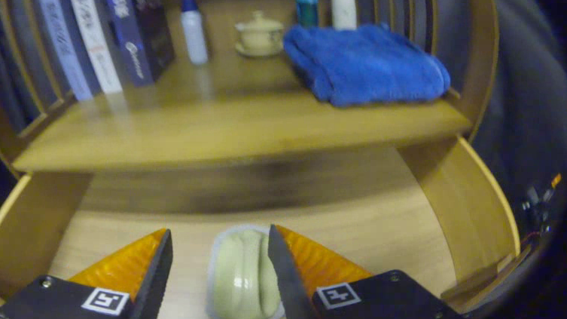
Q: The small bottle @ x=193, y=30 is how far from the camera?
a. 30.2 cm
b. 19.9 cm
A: a
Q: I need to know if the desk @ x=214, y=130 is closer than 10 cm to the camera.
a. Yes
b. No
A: b
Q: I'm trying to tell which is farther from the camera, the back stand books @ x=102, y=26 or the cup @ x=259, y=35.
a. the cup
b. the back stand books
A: a
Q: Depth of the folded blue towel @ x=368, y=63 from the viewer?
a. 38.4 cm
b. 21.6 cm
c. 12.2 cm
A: b
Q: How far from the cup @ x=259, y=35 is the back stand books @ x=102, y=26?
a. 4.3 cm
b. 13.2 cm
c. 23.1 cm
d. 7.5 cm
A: c
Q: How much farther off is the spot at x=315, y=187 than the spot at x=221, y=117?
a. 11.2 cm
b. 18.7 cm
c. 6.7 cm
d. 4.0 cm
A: a
